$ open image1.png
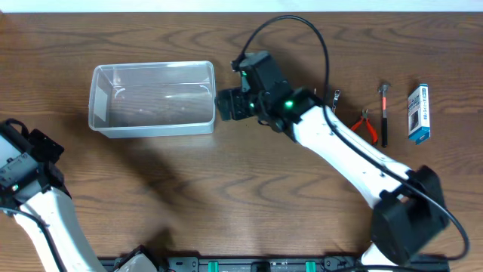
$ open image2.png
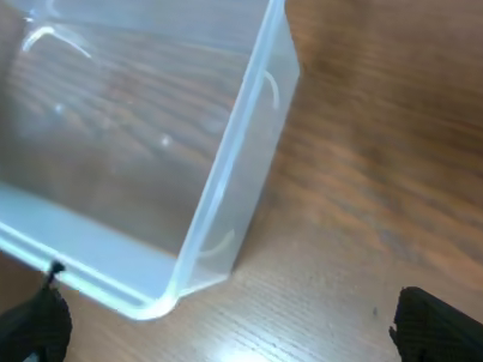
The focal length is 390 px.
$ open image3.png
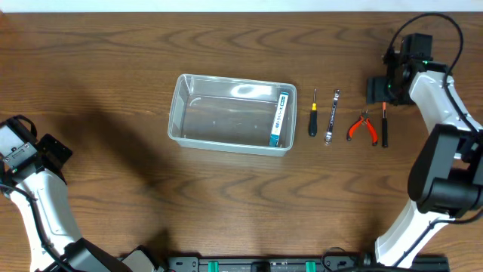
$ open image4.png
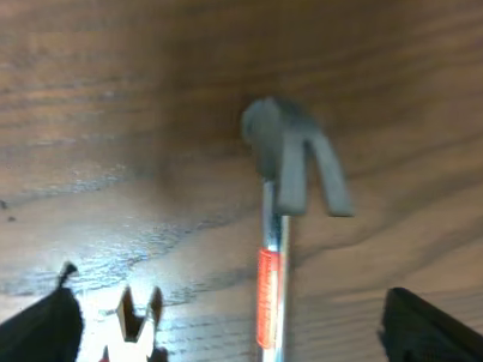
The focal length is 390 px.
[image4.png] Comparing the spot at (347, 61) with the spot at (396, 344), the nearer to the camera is the spot at (396, 344).
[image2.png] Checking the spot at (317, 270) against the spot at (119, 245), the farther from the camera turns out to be the spot at (119, 245).
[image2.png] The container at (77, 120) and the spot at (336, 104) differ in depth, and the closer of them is the spot at (336, 104).
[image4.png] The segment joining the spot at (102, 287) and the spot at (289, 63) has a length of 4 in.
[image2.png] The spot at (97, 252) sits 10 in from the camera.
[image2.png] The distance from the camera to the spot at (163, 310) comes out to 7 in.
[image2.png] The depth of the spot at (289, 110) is 11 in.
